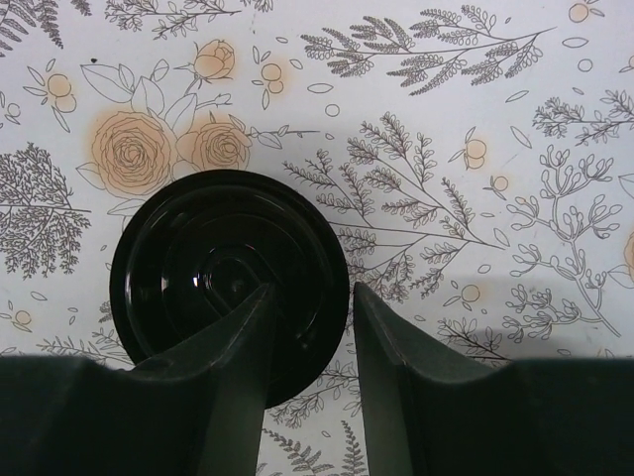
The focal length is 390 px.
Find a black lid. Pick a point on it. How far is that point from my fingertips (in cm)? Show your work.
Where the fingertips would meet: at (313, 292), depth ≈ 14.9 cm
Black lid: at (219, 233), depth ≈ 15.4 cm
Forward = object depth − fingertip depth = 15.4 − 14.9 = 0.5 cm
Right of the fingertips ≈ -3.7 cm
Down from the fingertips ≈ -2.3 cm
Distance = √(forward² + right² + down²) = √(0.5² + (-3.7)² + (-2.3)²) = 4.4 cm
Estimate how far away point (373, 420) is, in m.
0.091
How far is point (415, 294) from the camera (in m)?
0.191
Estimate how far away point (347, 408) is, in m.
0.201
